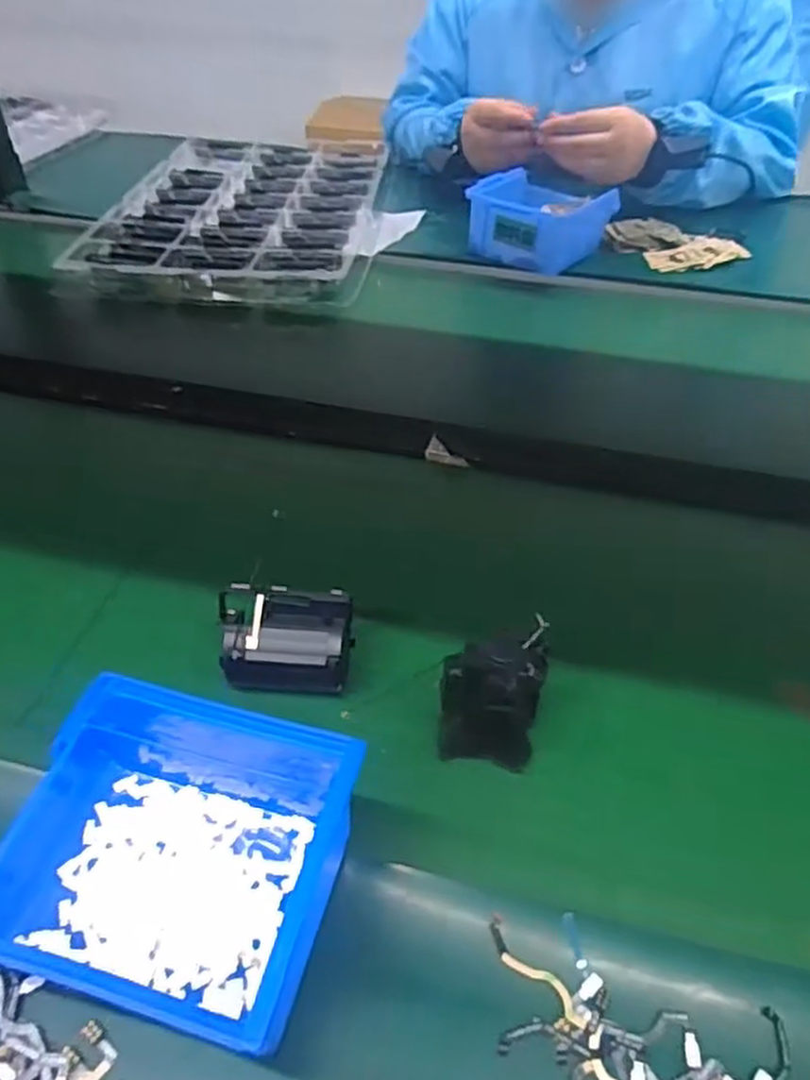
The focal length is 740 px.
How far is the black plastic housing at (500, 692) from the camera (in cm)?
36.1
